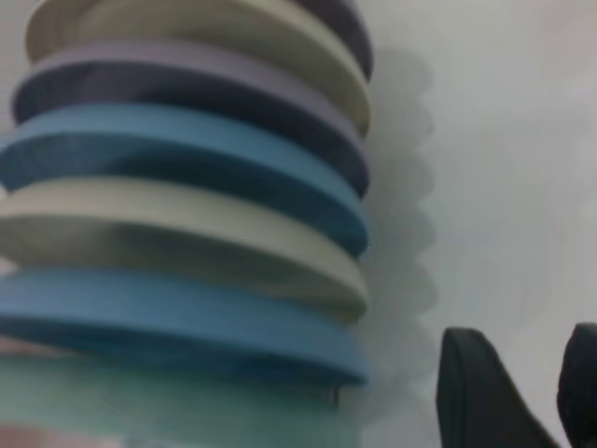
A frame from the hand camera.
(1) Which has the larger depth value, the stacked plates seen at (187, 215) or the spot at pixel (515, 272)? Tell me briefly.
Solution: It would be the spot at pixel (515, 272).
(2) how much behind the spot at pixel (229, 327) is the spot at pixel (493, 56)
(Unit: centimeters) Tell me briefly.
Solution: Close to 15.8 centimetres.
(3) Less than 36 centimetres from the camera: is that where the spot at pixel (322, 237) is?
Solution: yep
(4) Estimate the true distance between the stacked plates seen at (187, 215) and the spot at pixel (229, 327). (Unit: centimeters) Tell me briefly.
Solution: approx 4.5 centimetres
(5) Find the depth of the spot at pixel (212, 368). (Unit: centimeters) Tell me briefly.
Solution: Roughly 21.9 centimetres.
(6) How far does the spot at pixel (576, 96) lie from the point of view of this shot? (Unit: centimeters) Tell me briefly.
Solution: 33.1 centimetres.
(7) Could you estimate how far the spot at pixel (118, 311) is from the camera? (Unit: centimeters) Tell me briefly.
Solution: The spot at pixel (118, 311) sits about 19.9 centimetres away.
